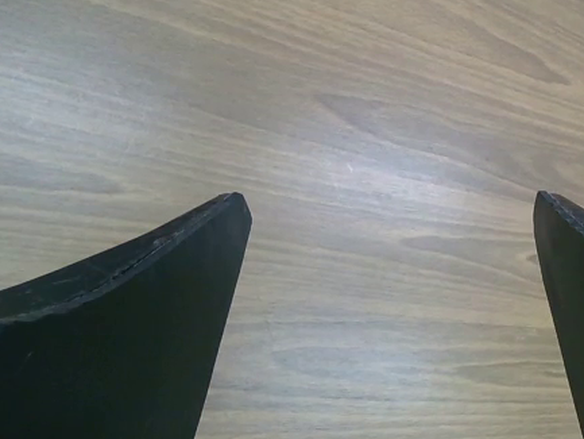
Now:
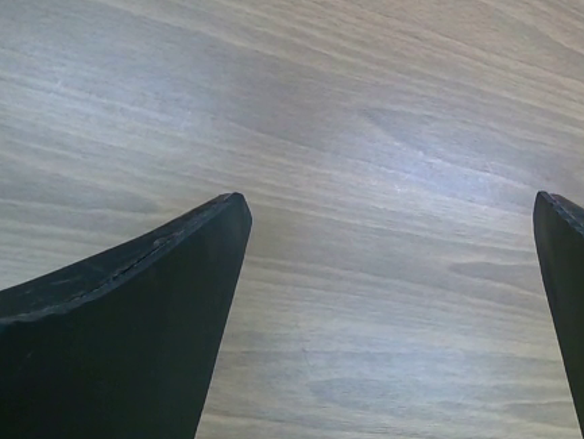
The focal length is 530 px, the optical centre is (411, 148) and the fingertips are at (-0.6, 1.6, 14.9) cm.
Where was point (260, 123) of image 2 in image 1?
[220, 108]
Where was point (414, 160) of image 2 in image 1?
[365, 141]
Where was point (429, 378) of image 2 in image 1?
[384, 345]
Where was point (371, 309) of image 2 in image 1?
[329, 281]
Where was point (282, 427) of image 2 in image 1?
[247, 395]
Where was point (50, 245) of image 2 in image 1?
[14, 226]
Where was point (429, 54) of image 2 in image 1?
[376, 45]
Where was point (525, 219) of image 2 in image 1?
[469, 197]
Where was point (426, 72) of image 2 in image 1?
[374, 61]
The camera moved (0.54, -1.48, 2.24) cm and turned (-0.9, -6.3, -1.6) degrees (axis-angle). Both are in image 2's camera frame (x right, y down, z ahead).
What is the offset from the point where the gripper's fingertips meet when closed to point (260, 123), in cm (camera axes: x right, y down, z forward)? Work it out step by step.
In image 1: (220, 108)
Lens distortion: small
Without the rotation = (220, 108) rotated by (0.9, 6.3, 1.6) degrees = (285, 97)
Shift in y = 97 - 123 = -26 px
Pixels from centre = 97 - 148 = -51 px
Depth = (focal length * move down - pixels from centre * move ahead) / shift = (530 * (-1.48) - (-51) * 2.24) / (-26) = (-784.4 - (-114.24)) / (-26) = -670.16 / (-26) = 25.8 cm
Right of the camera = (x - centre x) * depth / focal length = (260 - 411) * 25.8 / 530 = -7.4 cm
Down from the camera = (y - centre y) * depth / focal length = (123 - 148) * 25.8 / 530 = -1.2 cm
From the fingertips = (right, down, depth) - fingertips = (-7.4, -1.2, 25.8) - (-0.6, 1.6, 14.9) = (-6.8, -2.8, 10.9) cm
Would closing now pinch that exact spot? no
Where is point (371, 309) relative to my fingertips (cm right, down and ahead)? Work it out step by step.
In image 1: (329, 281)
Lens distortion: small
Without the rotation = (329, 281) rotated by (0.9, 6.3, 1.6) degrees = (385, 269)
Shift in y = 269 - 309 = -40 px
Pixels from centre = 269 - 148 = 121 px
Depth = (focal length * move down - pixels from centre * move ahead) / shift = (530 * (-1.48) - 121 * 2.24) / (-40) = (-784.4 - 271.04) / (-40) = -1055.44 / (-40) = 26.4 cm
Right of the camera = (x - centre x) * depth / focal length = (371 - 411) * 26.4 / 530 = -2.0 cm
Down from the camera = (y - centre y) * depth / focal length = (309 - 148) * 26.4 / 530 = 8.0 cm
From the fingertips = (right, down, depth) - fingertips = (-2.0, 8.0, 26.4) - (-0.6, 1.6, 14.9) = (-1.4, 6.4, 11.5) cm
Would closing now pinch that exact spot? no
